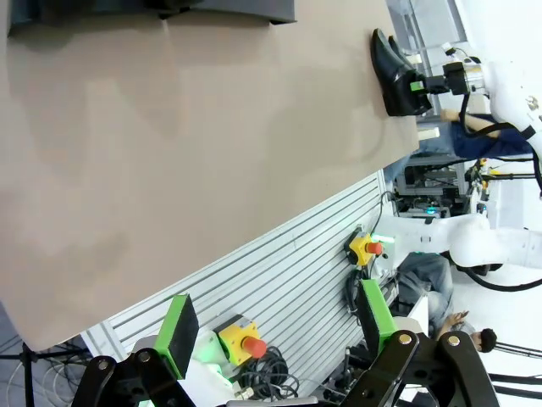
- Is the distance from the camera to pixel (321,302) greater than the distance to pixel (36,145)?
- Yep
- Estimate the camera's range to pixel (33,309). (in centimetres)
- 26.9cm
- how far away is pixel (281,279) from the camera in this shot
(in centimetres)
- 74.9cm
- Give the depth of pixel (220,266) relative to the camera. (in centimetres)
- 62.9cm
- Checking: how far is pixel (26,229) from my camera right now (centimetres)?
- 26.9cm
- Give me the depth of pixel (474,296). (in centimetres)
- 271.2cm
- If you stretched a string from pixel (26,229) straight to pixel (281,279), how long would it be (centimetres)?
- 58.6cm
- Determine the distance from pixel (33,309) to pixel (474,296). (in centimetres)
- 354.9cm
